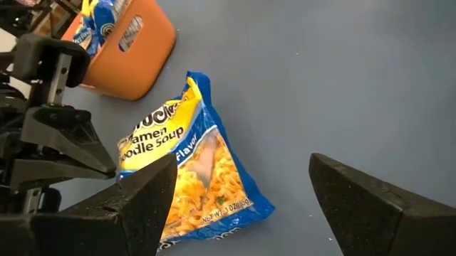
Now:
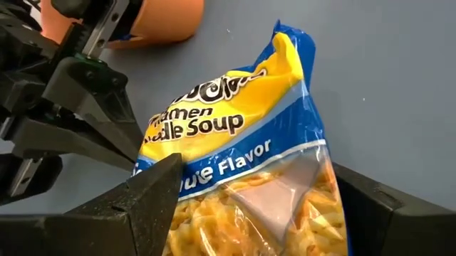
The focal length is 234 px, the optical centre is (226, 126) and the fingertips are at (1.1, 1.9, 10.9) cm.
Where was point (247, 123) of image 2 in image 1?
[185, 130]
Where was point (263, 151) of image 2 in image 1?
[195, 141]
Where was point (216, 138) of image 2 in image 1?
[171, 143]
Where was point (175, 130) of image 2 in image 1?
[147, 147]
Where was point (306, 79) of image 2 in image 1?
[204, 98]
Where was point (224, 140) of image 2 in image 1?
[175, 143]
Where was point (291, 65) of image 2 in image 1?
[195, 93]
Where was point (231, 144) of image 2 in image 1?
[179, 143]
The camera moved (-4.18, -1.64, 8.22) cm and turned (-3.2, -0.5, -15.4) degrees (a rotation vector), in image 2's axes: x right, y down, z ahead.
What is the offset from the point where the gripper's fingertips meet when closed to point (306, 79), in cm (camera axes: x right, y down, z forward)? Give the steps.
In image 1: (204, 98)
Lens distortion: small
With the camera's turn undone = (204, 98) rotated by (3.2, 0.5, 15.4) degrees = (216, 80)
Parallax in x = 216 - 306 = -90 px
Pixels from centre = 216 - 226 = -10 px
Depth = (focal length · move right - pixels from centre · move ahead) / parallax = (234 · (-4.18) - (-10) · 8.22) / (-90) = (-978.12 - (-82.2)) / (-90) = -895.92 / (-90) = 10.0 cm
Right of the camera = (x - centre x) · depth / focal length = (306 - 226) · 10.0 / 234 = 3.4 cm
Down from the camera = (y - centre y) · depth / focal length = (79 - 126) · 10.0 / 234 = -2.0 cm
From the fingertips = (right, down, depth) - fingertips = (3.4, -2.0, 10.0) - (1.1, 1.9, 10.9) = (2.3, -3.9, -0.9) cm
Would the fingertips close on that exact spot? no
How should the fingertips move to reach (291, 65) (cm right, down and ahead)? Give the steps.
In image 1: (195, 93)
Lens distortion: small
With the camera's turn undone = (195, 93) rotated by (3.2, 0.5, 15.4) degrees = (208, 73)
Parallax in x = 208 - 291 = -83 px
Pixels from centre = 208 - 226 = -18 px
Depth = (focal length · move right - pixels from centre · move ahead) / parallax = (234 · (-4.18) - (-18) · 8.22) / (-83) = (-978.12 - (-147.96)) / (-83) = -830.16 / (-83) = 10.0 cm
Right of the camera = (x - centre x) · depth / focal length = (291 - 226) · 10.0 / 234 = 2.8 cm
Down from the camera = (y - centre y) · depth / focal length = (65 - 126) · 10.0 / 234 = -2.6 cm
From the fingertips = (right, down, depth) - fingertips = (2.8, -2.6, 10.0) - (1.1, 1.9, 10.9) = (1.7, -4.5, -0.9) cm
Would the fingertips close on that exact spot? no
